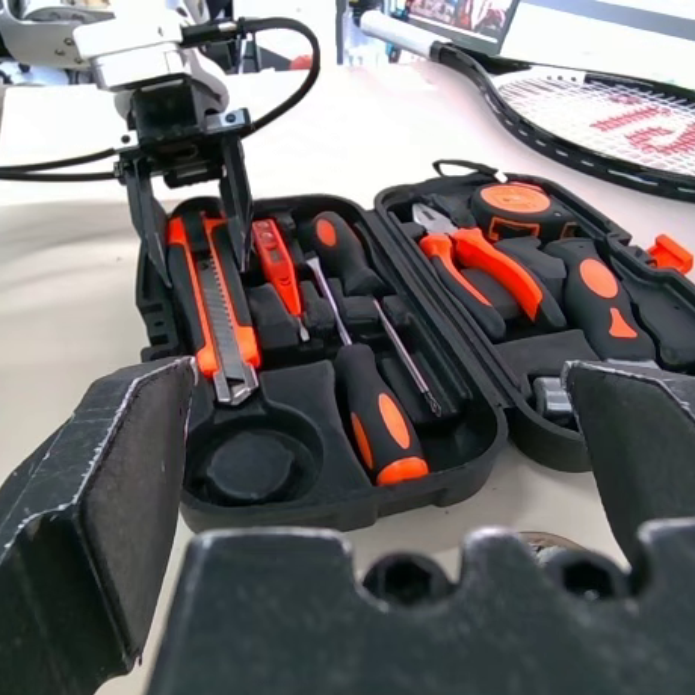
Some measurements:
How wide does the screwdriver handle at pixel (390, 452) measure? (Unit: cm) It's about 2.2 centimetres across.
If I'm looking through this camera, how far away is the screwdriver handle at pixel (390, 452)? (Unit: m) The depth is 0.238 metres.
